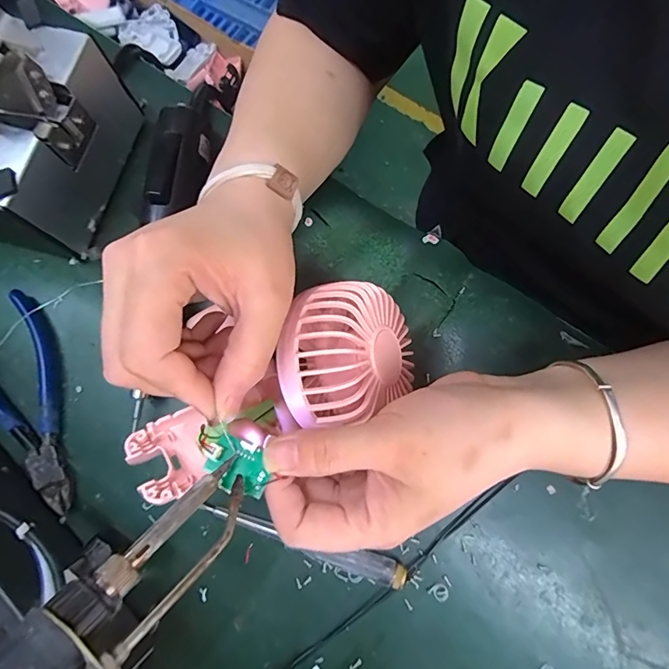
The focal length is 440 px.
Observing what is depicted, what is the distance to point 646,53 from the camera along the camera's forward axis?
0.184 meters

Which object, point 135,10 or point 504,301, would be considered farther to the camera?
point 135,10

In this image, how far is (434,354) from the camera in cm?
30.6

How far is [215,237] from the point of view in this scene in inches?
7.56

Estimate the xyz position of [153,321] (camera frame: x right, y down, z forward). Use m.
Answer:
(-0.070, -0.005, 0.174)

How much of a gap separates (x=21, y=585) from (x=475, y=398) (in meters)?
0.297

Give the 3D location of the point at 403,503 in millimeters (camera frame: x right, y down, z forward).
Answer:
(30, 74, 192)

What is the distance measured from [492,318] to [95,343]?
0.282 meters

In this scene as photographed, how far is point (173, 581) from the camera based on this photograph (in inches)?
10.65

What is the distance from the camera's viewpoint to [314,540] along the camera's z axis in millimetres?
199

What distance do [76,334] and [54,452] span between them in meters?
0.081

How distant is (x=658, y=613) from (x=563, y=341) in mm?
174

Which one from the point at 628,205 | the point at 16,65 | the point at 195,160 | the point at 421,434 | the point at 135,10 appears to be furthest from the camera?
the point at 135,10

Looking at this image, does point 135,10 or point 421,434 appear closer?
point 421,434

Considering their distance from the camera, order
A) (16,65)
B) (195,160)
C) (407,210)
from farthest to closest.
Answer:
(407,210), (195,160), (16,65)

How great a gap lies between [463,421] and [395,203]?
1.009 m

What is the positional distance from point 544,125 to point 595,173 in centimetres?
3.7

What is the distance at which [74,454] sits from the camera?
11.97 inches

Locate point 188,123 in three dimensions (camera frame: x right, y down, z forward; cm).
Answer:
(-10.3, -15.1, 31.5)

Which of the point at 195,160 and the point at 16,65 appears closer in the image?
the point at 16,65

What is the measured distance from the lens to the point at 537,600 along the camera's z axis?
0.891 feet

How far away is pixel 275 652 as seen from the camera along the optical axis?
273 millimetres

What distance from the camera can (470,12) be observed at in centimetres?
21.7
